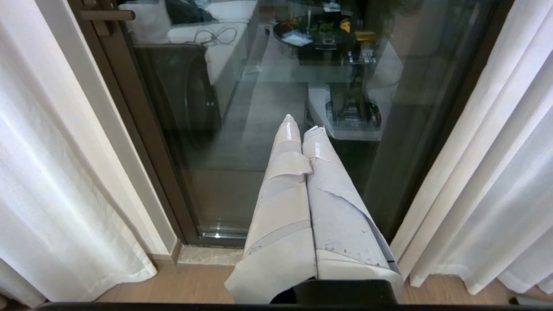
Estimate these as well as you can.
Find the distance between point [36, 237] and the camera. A rough figure will do.

around 87 centimeters

For this image, determine the depth of point [93, 135]. A rough figure will do.

around 75 centimeters

Give the depth of point [446, 43] relative to the camera. A rough figure will do.

around 61 centimeters

whats closer to the camera point [135, 23] or point [164, 191]

point [135, 23]

Would you say point [468, 256] or point [209, 99] is farther from the camera?

point [468, 256]

